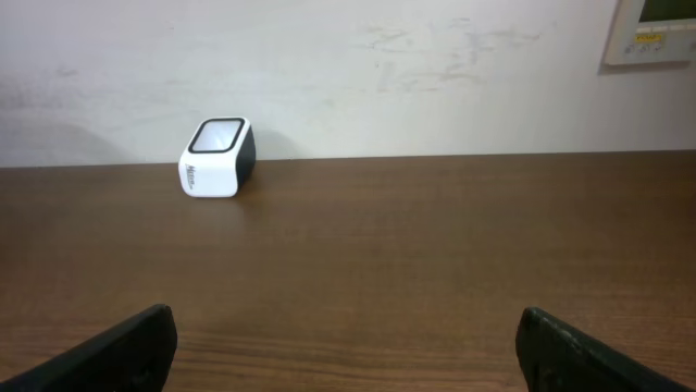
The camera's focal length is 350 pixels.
**Compare the depth of the panel at [650, 31] and the spot at pixel [469, 280]. Which is farther?
(1) the panel at [650, 31]
(2) the spot at pixel [469, 280]**
(1)

**The spot at pixel [582, 365] — depth?
(1) 69 mm
(2) 33 mm
(3) 16 mm**
(1)

**Next: depth of the spot at pixel [196, 242] minus depth of the spot at pixel [361, 310].
(1) 115 mm
(2) 67 mm
(3) 199 mm**
(1)

**Tell me the distance from the camera to the spot at pixel [398, 154].
(1) 1009 mm
(2) 1634 mm
(3) 385 mm
(4) 623 mm**
(4)

**I want to know how far the spot at pixel [541, 210] is from the camera.
(1) 221 mm
(2) 442 mm**
(2)

**How far is the spot at pixel [402, 166] from where the picture was taken?
(1) 968 mm
(2) 1594 mm
(3) 357 mm
(4) 588 mm**
(4)

**Determine the distance from the panel at [650, 31] to the spot at pixel [361, 310].
(1) 2367 mm
(2) 1152 mm
(3) 561 mm**
(3)

